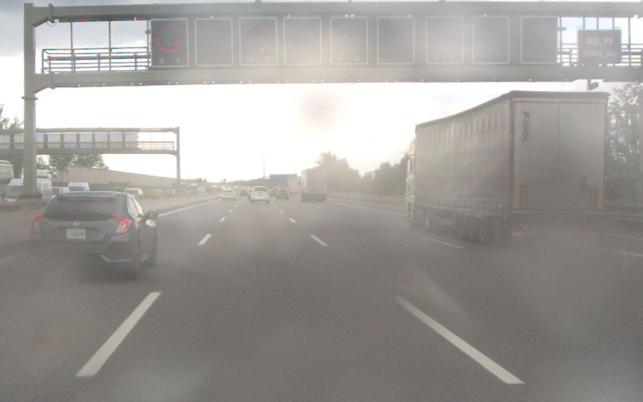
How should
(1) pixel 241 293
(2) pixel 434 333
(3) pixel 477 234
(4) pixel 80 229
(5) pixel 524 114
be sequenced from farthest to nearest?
1. (3) pixel 477 234
2. (5) pixel 524 114
3. (1) pixel 241 293
4. (4) pixel 80 229
5. (2) pixel 434 333

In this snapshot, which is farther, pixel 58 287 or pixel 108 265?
pixel 58 287

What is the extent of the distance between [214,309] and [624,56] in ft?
92.6

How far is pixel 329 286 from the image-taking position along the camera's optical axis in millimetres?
14678

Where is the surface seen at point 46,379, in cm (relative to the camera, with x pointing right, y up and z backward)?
(-223, -138, -732)

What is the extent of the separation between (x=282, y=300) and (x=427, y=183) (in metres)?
22.8

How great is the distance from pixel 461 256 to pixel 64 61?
21198 mm

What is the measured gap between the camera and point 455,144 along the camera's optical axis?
30980 millimetres

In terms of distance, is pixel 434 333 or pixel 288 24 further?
pixel 288 24

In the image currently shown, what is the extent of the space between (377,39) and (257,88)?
510cm

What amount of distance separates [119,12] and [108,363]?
2927 cm

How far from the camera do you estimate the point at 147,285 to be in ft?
47.4

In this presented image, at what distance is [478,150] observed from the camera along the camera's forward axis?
91.2 feet

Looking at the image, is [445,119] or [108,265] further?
[445,119]

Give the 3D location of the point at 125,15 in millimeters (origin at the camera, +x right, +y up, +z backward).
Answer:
(-7695, 6960, -35499)

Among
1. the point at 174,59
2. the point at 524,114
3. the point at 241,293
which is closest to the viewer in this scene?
the point at 241,293

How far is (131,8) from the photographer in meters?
35.5

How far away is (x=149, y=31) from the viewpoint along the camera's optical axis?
117ft

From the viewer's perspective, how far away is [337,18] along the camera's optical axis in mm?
35981

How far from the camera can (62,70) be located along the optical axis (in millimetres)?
35801

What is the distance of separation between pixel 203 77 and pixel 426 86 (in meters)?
8.85

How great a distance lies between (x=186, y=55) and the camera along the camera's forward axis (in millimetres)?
35478

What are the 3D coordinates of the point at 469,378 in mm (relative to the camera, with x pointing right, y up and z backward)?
(1218, -1395, -7652)
